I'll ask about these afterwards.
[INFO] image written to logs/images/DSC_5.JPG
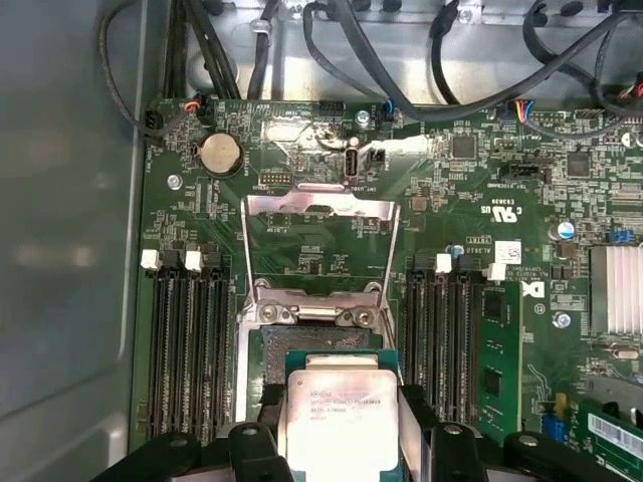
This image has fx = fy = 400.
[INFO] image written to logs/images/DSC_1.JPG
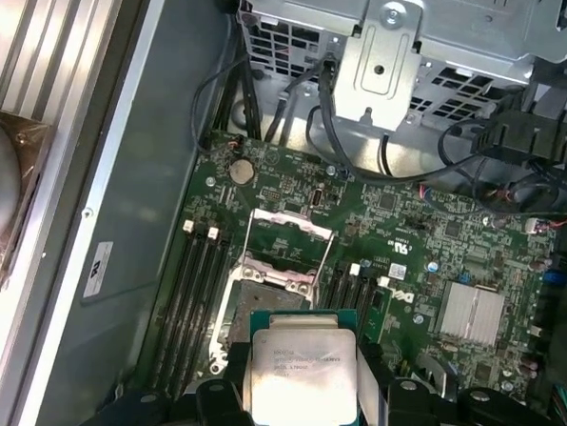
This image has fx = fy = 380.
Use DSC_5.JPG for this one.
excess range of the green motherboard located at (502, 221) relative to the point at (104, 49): 1.4 in
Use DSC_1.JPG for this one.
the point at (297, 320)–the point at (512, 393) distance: 9.9 in
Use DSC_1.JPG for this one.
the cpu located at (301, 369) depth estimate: 6.1 in
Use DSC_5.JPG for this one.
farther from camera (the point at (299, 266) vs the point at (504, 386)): the point at (299, 266)
